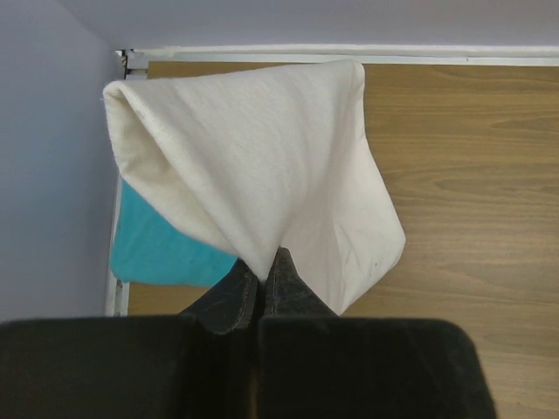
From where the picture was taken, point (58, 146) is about three hundred sixty-three millimetres away.
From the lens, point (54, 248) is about three hundred sixty-four millimetres away.
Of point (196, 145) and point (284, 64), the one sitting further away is point (284, 64).
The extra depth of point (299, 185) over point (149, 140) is thirty-six millimetres.
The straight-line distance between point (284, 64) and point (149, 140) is three hundred thirty-nine millimetres.
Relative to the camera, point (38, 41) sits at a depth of three hundred thirty-one millimetres.
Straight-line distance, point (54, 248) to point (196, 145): three hundred thirty-three millimetres.
